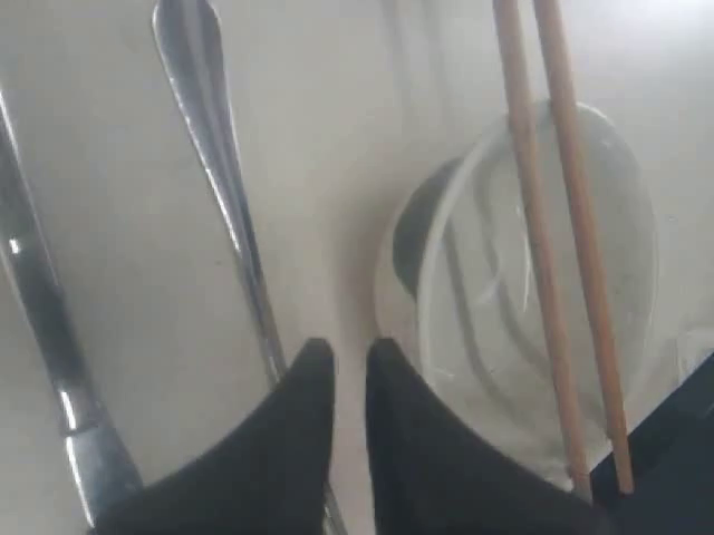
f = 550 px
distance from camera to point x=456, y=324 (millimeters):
219
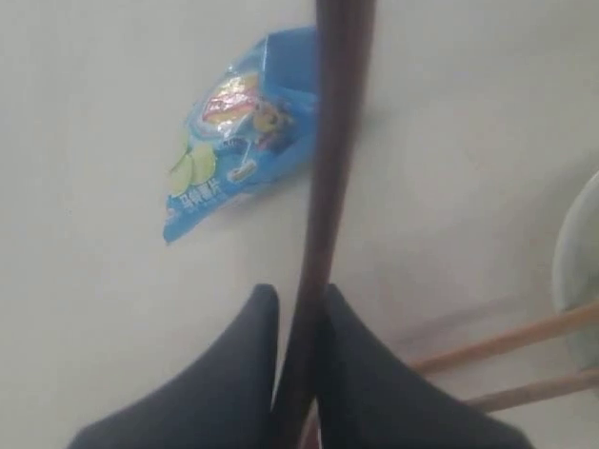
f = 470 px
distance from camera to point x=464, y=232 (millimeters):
253
